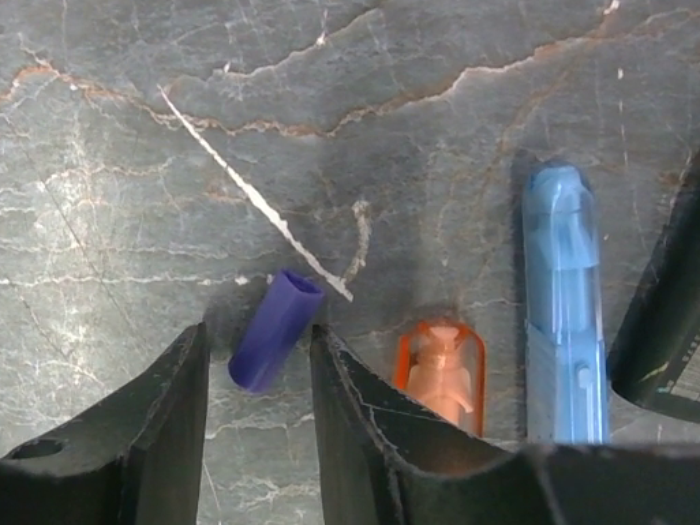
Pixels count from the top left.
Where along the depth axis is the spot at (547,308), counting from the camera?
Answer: 135 millimetres
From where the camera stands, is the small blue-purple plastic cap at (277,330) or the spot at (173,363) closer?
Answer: the spot at (173,363)
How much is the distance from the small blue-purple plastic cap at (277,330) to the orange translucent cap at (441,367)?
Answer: 40 millimetres
